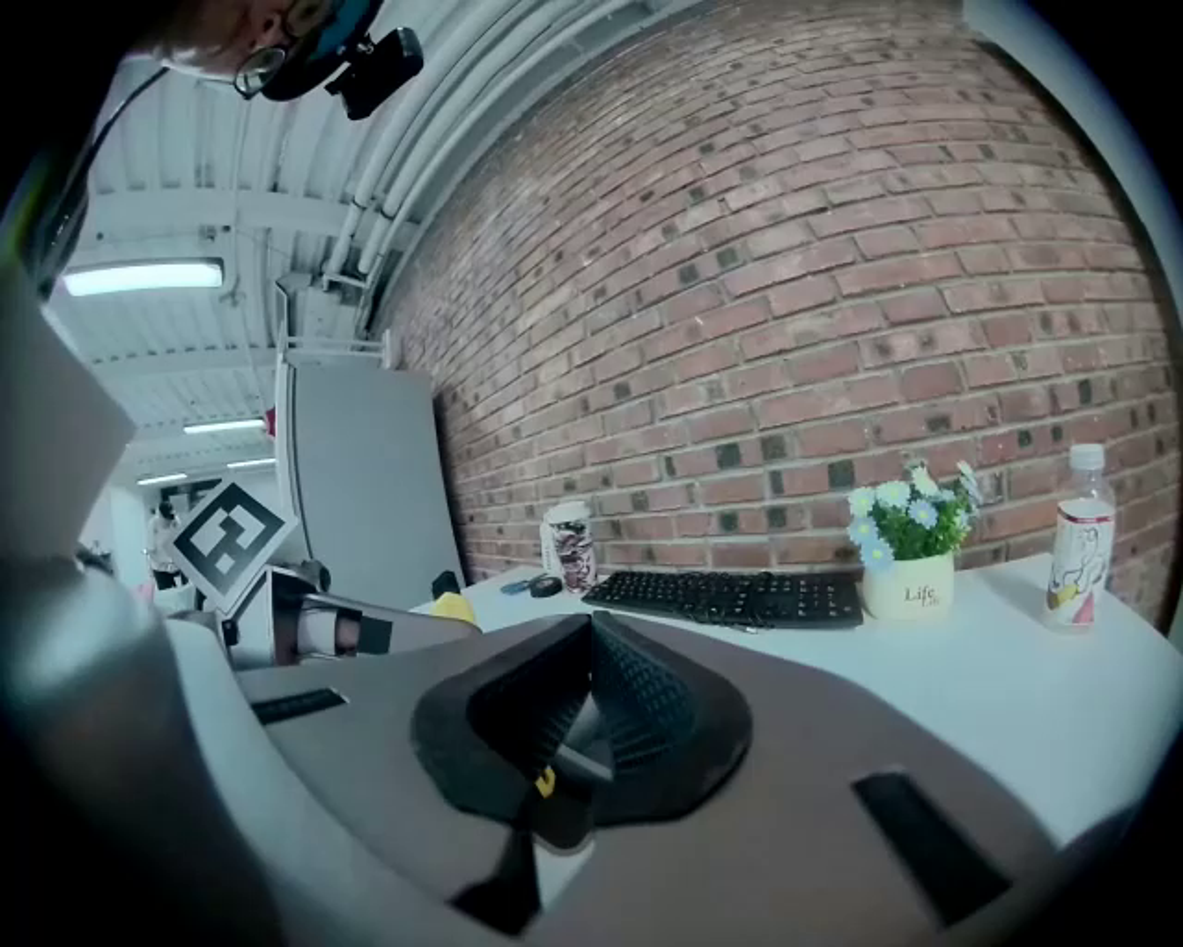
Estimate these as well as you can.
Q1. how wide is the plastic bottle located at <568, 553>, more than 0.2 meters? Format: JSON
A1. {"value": false}

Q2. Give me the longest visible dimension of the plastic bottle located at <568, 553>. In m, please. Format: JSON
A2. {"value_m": 0.173}

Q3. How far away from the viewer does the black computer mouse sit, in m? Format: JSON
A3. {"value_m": 0.575}

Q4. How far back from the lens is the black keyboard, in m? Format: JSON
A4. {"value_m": 0.291}

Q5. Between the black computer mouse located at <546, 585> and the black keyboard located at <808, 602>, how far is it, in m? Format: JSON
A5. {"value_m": 0.481}

